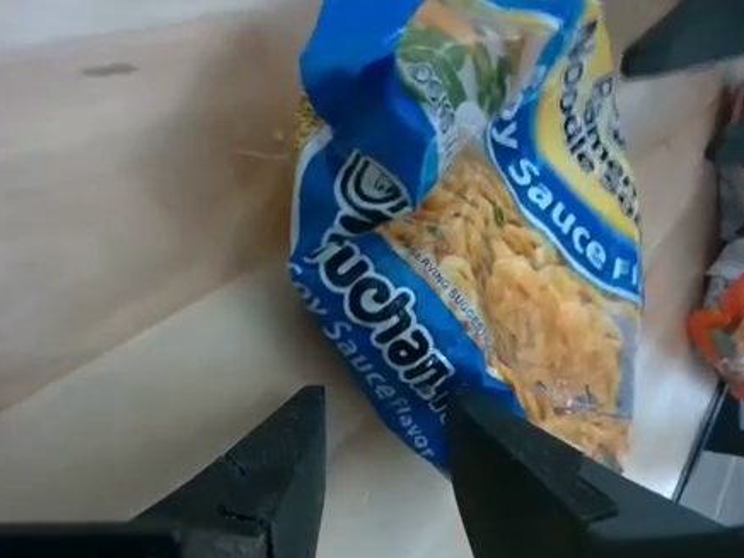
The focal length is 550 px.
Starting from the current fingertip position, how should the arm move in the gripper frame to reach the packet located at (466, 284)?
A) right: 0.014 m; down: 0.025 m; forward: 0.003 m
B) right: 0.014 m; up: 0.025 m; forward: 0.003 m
B)
